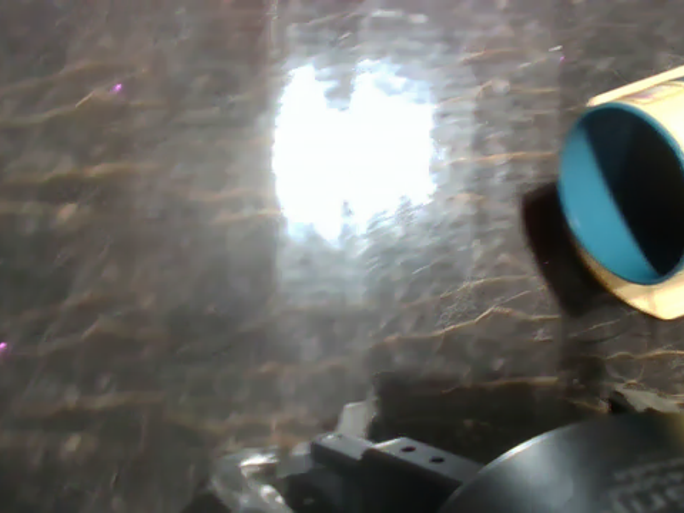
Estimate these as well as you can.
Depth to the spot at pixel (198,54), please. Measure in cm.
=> About 42.4 centimetres from the camera.
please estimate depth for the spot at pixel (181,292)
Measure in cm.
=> The depth is 42.6 centimetres.
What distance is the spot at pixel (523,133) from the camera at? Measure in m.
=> Looks like 0.415 metres.
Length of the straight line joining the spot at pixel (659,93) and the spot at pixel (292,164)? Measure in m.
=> Roughly 0.232 metres in a straight line.
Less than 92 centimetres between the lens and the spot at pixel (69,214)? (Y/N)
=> Y
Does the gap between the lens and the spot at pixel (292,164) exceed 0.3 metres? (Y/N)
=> Y
